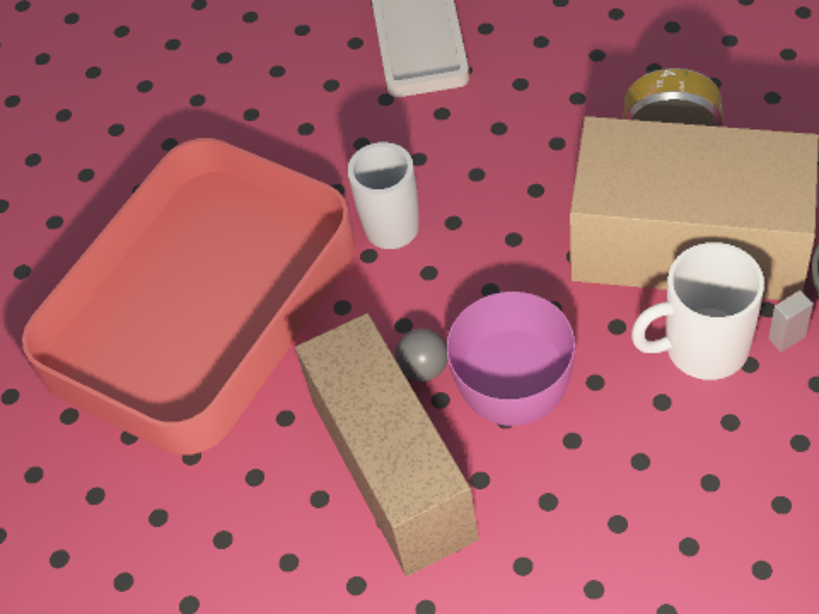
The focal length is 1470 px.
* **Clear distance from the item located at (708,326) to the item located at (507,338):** 4.5 centimetres
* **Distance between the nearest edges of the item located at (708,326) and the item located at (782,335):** 1.3 centimetres
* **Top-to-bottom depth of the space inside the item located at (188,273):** 4.3 centimetres
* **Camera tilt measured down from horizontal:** 56 deg
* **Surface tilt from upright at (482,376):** 90 deg
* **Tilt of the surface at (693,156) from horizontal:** 0 deg
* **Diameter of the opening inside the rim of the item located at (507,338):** 9.8 centimetres
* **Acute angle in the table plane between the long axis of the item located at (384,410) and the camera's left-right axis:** 64 deg
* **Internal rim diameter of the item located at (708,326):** 6.6 centimetres
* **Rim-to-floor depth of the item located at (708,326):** 8.5 centimetres
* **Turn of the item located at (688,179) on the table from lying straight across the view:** 10 deg
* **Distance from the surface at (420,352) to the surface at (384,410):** 9.5 centimetres
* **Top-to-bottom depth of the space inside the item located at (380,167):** 7.7 centimetres
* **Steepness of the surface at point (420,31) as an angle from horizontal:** 0 deg
